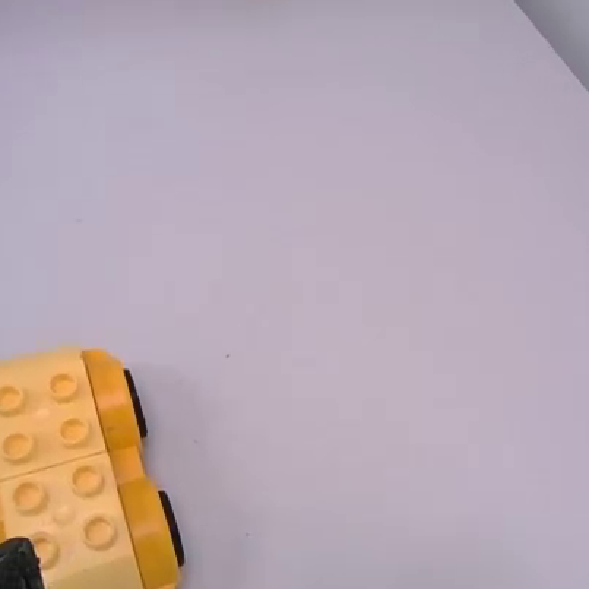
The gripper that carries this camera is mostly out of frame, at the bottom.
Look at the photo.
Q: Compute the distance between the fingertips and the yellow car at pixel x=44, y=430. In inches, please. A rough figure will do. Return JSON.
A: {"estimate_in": 5}
